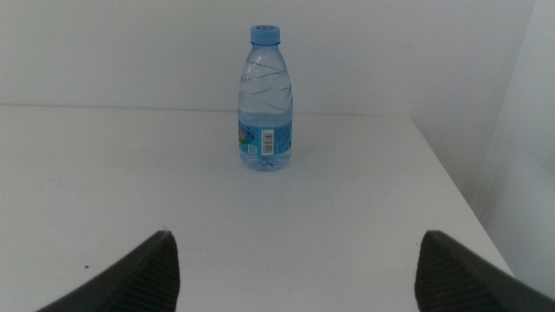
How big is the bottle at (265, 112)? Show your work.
Physical size ≈ 16.6 cm
Opposite edges: (265, 25), (265, 170)
Size in pixels = 170 - 25 = 145 px
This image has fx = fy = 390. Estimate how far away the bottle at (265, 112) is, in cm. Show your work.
Depth = focal length · physical size / size in pixels = 390 · 16.6 / 145 = 44.6 cm
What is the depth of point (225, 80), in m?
0.613
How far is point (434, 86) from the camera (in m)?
0.613
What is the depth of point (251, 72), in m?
0.435
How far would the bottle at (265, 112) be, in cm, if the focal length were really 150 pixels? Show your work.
Depth = focal length · physical size / size in pixels = 150 · 16.6 / 145 = 17.2 cm
